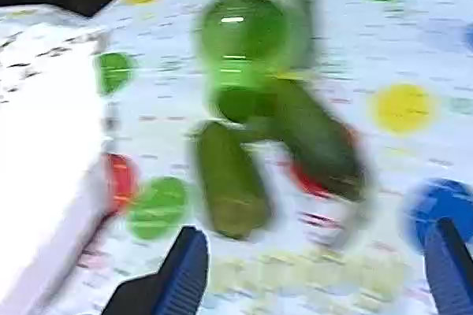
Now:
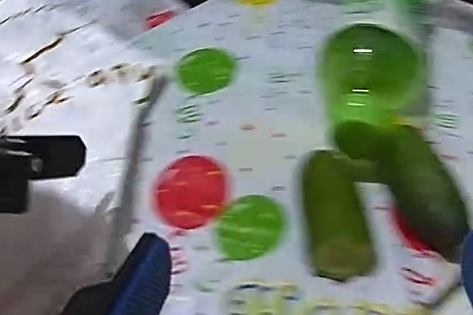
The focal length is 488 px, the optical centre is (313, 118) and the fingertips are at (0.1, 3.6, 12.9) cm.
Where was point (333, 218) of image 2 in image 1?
[224, 181]
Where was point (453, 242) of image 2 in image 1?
[343, 178]
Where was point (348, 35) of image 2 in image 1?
[217, 9]
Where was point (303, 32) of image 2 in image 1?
[192, 17]
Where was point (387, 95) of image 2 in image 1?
[263, 55]
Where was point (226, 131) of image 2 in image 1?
[129, 126]
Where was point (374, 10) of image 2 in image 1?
out of view
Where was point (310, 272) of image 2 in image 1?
[214, 236]
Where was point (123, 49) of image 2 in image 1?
[33, 75]
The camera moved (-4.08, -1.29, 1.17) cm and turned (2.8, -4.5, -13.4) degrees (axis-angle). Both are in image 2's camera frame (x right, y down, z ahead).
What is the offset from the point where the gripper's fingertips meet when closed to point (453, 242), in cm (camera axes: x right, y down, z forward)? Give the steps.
In image 1: (343, 178)
Lens distortion: too large to triangulate
Depth by eye ~ 21.3 cm
Right of the camera ~ 6.4 cm
Down from the camera ~ 5.7 cm
From the fingertips = (right, down, depth) - fingertips = (6.4, 5.7, 21.3) - (0.1, 3.6, 12.9) = (6.3, 2.1, 8.4) cm
Between the fingers? no
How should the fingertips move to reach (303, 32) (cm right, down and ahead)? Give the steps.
In image 1: (192, 17)
Lens distortion: too large to triangulate
Depth by eye ~ 37.8 cm
Right of the camera = (x - centre x) * depth / focal length = (303 - 313) * 37.8 / 488 = -0.8 cm
Down from the camera = (y - centre y) * depth / focal length = (32 - 118) * 37.8 / 488 = -6.7 cm
From the fingertips = (right, down, depth) - fingertips = (-0.8, -6.7, 37.8) - (0.1, 3.6, 12.9) = (-0.9, -10.3, 24.9) cm
Between the fingers? no
